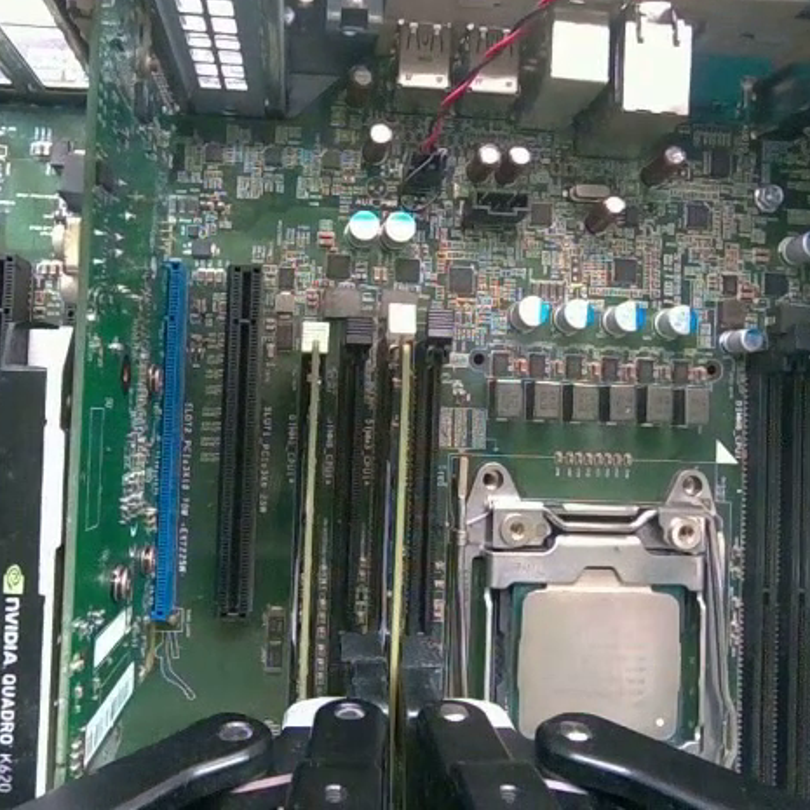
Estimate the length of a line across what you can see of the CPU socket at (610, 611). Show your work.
True span: about 7.5 cm
Edges: (455, 605), (725, 617)
Span in the image = sqrt((725 - 455)^2 + (617 - 605)^2) = 270 px
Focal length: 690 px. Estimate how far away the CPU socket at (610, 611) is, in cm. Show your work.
Distance = focal length * true span / span in the image = 690 * 7.5 / 270 = 19.2 cm
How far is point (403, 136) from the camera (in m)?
0.189
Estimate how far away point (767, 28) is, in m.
0.169
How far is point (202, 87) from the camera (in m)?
0.173
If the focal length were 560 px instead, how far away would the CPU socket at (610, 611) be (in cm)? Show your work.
Distance = focal length * true span / span in the image = 560 * 7.5 / 270 = 15.6 cm
